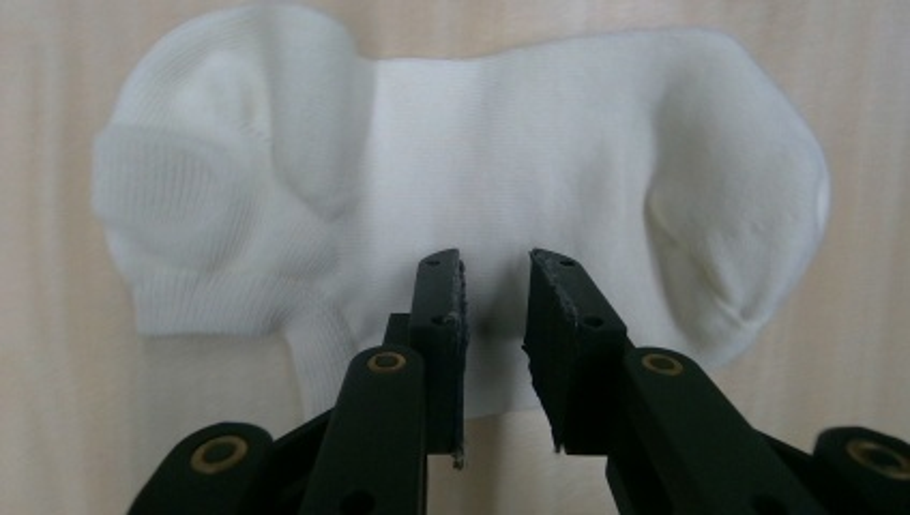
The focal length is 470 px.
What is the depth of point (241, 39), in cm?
10.6
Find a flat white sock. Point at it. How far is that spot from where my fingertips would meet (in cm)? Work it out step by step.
Where the fingertips would meet: pixel (494, 288), depth ≈ 11.4 cm
Flat white sock: pixel (483, 194), depth ≈ 11.2 cm
Ahead = object depth - fingertip depth = 11.2 - 11.4 = -0.2 cm
Right of the fingertips ≈ -0.3 cm
Down from the fingertips ≈ -2.3 cm
Total distance = √(ahead² + right² + down²) = √((-0.2)² + (-0.3)² + (-2.3)²) = 2.3 cm
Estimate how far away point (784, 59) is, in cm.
11.5
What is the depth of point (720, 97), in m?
0.10
